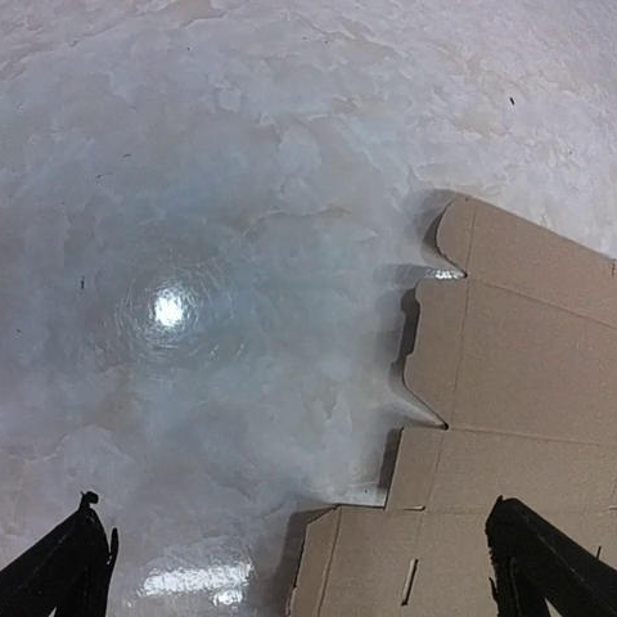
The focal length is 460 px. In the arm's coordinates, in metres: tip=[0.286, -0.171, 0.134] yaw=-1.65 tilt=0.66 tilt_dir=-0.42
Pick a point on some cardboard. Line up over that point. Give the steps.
Cardboard: at (537, 372)
Where the gripper would land: (232, 453)
Offset right in the picture ≈ 0.196 m
Offset up in the picture ≈ 0.034 m
Picture right, in the arm's axes = (cos(yaw), sin(yaw)) = (cos(-1.65), sin(-1.65)) = (-0.079, -0.997)
Picture up, in the arm's axes = (-sin(yaw), cos(yaw)) = (0.997, -0.079)
Move = offset right × picture right + offset up × picture up = 0.196 × (-0.079, -0.997) + 0.034 × (0.997, -0.079) = (0.018, -0.198) m
Target = tip + move = (0.286, -0.171) + (0.018, -0.198) = (0.304, -0.369) m
Distance to move = √(0.018² + (-0.198)²) = 0.199 m
Already lined up (within 0.02 m)? 0.199 ≥ 0.02, so no
